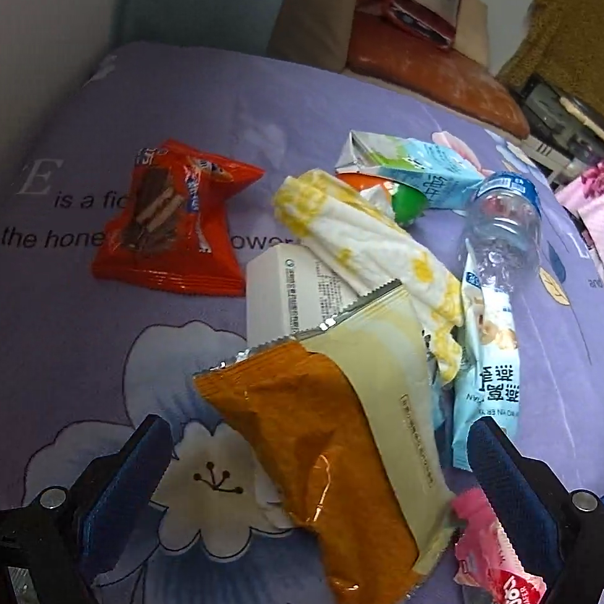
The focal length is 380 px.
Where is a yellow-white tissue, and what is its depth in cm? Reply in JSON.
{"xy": [371, 238], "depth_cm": 17.4}
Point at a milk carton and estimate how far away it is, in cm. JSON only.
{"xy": [408, 164], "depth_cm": 25.8}
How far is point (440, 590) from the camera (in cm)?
15.0
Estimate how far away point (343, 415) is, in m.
0.126
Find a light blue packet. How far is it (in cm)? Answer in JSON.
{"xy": [489, 361], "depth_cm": 19.5}
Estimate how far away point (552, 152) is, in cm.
126.3
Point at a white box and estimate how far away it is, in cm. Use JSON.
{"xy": [291, 293], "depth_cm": 18.2}
